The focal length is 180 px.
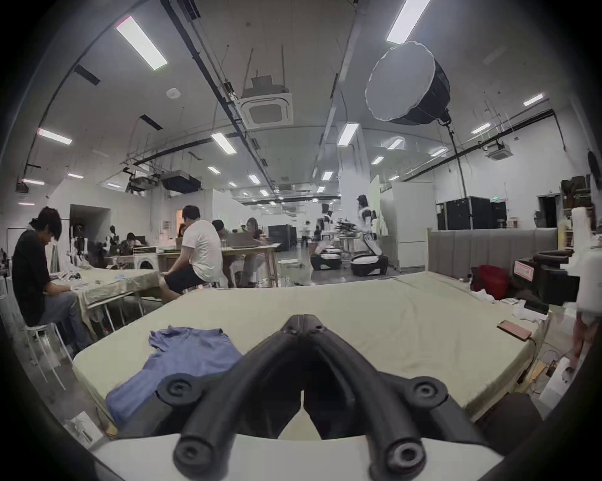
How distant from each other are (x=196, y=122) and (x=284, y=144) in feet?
12.400

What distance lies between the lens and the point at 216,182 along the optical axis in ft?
25.061

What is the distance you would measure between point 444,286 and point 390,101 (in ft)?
4.621

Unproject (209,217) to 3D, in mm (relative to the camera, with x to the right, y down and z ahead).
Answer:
(-3680, -938, 6547)

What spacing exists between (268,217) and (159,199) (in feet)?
16.597

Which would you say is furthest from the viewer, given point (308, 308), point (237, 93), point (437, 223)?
point (237, 93)

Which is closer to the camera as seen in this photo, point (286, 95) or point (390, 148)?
point (286, 95)

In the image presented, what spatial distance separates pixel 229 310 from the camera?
34.45 inches

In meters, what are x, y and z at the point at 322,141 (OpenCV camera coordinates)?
(0.761, -3.680, 5.903)

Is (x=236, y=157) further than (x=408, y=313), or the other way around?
(x=236, y=157)

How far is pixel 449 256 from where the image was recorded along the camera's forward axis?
1015 millimetres

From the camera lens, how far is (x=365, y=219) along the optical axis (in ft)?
10.144

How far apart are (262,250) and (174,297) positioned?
1.134 metres

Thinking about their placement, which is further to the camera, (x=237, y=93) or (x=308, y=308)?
(x=237, y=93)

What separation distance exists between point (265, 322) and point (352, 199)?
595.8cm

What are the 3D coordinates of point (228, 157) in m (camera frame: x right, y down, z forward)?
(-3.249, -3.730, 6.968)

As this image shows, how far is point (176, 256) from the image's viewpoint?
197.2 cm

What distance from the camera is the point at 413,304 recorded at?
0.746 meters

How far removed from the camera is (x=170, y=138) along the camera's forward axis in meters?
4.897

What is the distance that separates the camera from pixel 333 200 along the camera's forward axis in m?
8.004

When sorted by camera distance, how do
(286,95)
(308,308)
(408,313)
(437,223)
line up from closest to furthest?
1. (408,313)
2. (308,308)
3. (286,95)
4. (437,223)

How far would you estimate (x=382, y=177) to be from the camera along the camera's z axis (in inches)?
294.55

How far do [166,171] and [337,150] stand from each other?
710.6cm
